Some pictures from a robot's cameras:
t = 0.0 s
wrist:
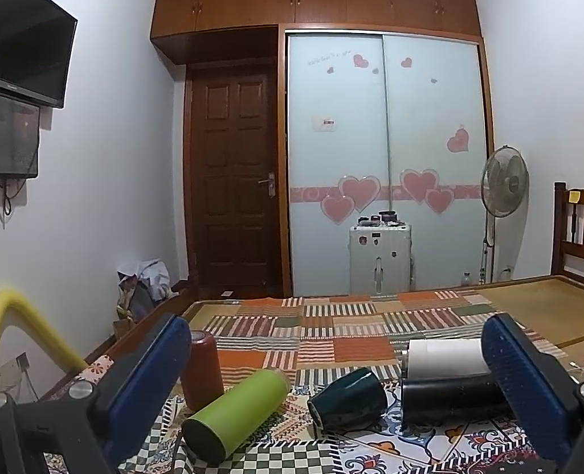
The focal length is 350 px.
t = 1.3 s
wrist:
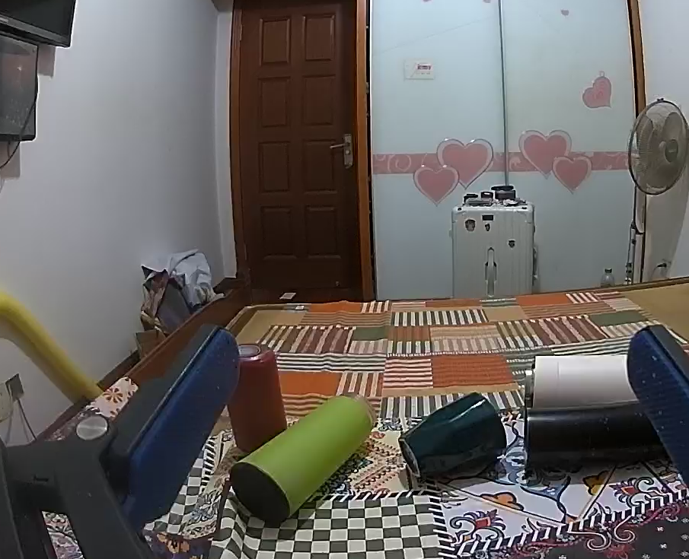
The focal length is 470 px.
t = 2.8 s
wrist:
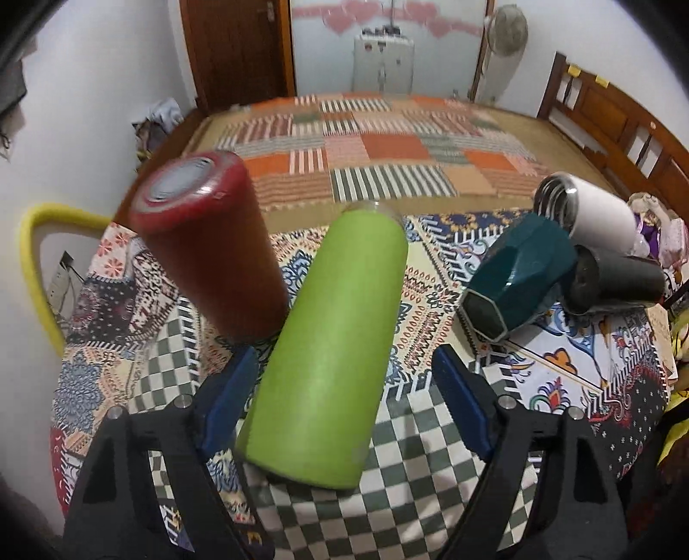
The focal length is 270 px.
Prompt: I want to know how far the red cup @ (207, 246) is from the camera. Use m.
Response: Somewhere near 0.10 m.

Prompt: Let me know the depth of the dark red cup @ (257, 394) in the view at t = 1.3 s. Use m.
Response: Depth: 0.45 m.

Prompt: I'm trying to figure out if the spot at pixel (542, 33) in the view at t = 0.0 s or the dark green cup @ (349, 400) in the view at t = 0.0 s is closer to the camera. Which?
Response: The dark green cup @ (349, 400) in the view at t = 0.0 s is nearer.

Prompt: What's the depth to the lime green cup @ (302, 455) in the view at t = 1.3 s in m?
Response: I'd say 0.41 m.

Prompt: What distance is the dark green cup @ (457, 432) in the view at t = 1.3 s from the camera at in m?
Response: Its depth is about 0.41 m.

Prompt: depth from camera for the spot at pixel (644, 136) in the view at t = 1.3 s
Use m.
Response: Depth: 1.59 m.

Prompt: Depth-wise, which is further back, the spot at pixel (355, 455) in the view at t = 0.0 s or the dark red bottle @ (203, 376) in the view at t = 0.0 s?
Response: I'd go with the dark red bottle @ (203, 376) in the view at t = 0.0 s.

